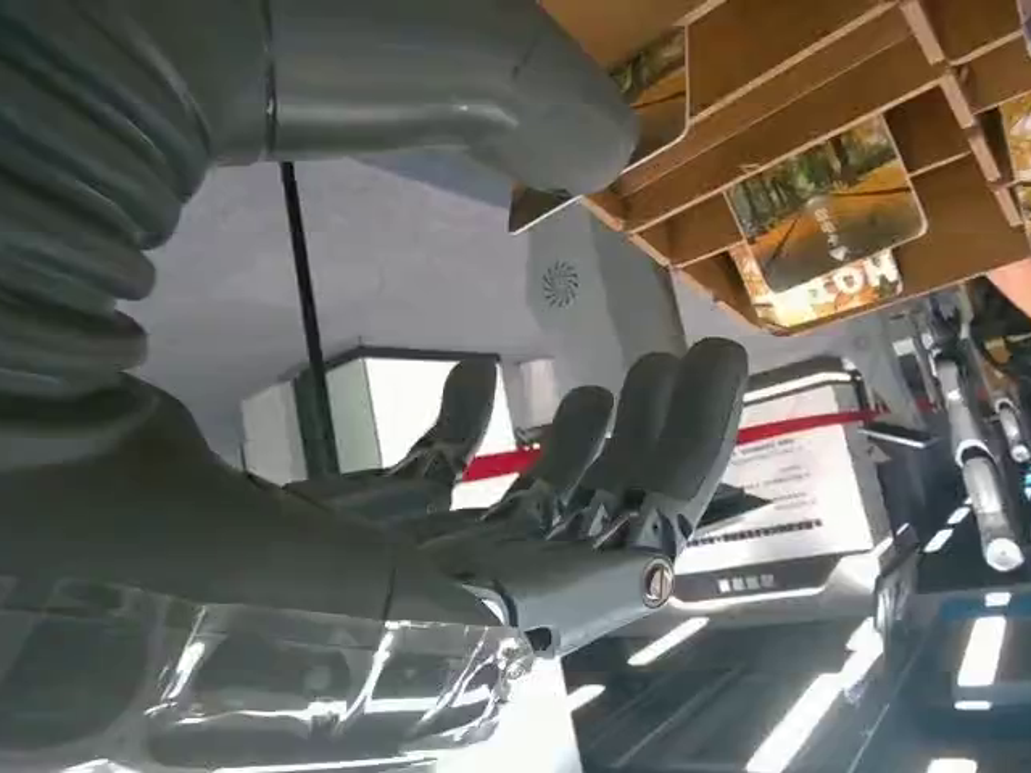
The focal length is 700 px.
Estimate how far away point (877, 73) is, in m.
0.186
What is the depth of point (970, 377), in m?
1.953
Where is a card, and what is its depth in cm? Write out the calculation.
Location: (828, 208)
Edges: (745, 241), (906, 172)
Apparent span = sqrt((906 - 745)^2 + (241 - 172)^2) = 175 px
True span: about 5.4 cm
Depth = focal length * true span / apparent span = 700 * 5.4 / 175 = 21.6 cm
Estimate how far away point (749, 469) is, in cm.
835.1
